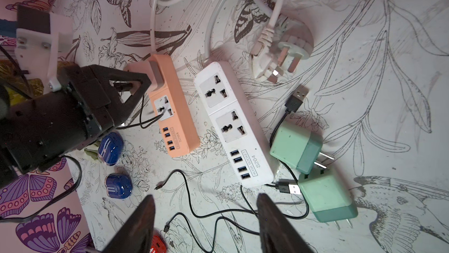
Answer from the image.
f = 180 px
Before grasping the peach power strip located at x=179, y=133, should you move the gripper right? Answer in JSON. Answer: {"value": false}
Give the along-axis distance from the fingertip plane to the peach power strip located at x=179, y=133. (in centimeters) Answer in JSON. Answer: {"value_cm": 17.4}
